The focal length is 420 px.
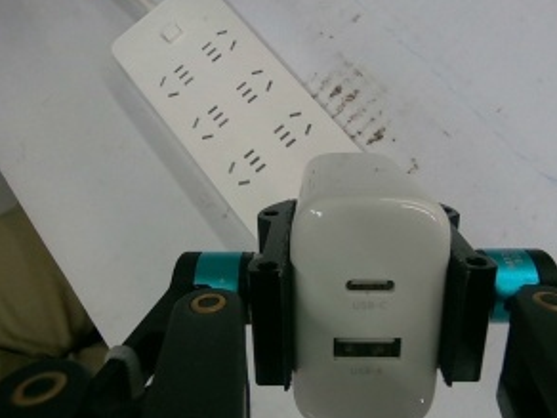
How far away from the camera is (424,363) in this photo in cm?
8.1

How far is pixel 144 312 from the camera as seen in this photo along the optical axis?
0.975 feet

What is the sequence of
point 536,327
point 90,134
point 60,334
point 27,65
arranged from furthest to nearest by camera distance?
point 60,334, point 27,65, point 90,134, point 536,327

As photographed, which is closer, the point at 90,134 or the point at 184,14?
the point at 184,14

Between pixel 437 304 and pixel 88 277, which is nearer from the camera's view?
pixel 437 304

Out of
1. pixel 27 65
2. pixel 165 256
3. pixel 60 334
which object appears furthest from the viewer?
pixel 60 334

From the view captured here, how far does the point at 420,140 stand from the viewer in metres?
0.278

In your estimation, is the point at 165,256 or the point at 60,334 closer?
the point at 165,256

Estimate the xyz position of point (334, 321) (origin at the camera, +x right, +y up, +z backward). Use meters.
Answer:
(0.011, -0.022, -0.080)

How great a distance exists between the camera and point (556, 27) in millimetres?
273

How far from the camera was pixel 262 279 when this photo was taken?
0.075 metres

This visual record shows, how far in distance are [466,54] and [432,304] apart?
0.264m

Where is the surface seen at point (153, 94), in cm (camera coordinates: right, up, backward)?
(-8.7, 8.0, -29.7)

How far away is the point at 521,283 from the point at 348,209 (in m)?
0.038

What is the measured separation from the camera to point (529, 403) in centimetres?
6.3

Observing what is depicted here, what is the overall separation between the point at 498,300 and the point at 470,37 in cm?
26.8

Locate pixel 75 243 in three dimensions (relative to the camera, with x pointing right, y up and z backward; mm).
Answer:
(-150, -26, -320)

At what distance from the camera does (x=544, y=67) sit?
270mm

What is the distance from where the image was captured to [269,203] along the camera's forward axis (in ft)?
0.862

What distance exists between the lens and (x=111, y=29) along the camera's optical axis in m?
0.351

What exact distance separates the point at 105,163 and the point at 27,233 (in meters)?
0.202

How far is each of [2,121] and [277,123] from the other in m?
0.241

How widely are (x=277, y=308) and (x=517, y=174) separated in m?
0.245
